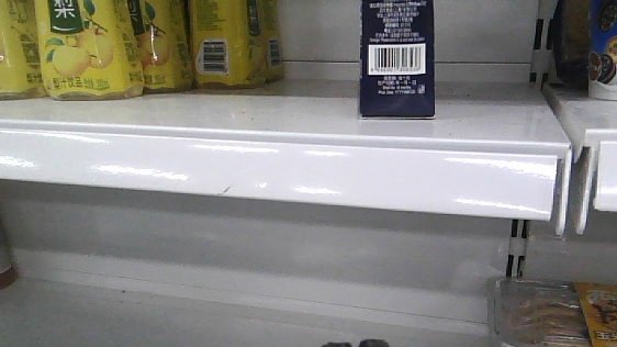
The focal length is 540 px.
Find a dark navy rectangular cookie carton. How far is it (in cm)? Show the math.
Position in the image: (396, 26)
Edge pixels: (361, 58), (433, 58)
Apparent size = 433 - 361 = 72 px
Real size: about 3.8 cm
Depth = focal length * real size / apparent size = 540 * 3.8 / 72 = 28.5 cm
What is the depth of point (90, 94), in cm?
39.0
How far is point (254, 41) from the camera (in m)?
0.50
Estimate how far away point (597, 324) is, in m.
0.49
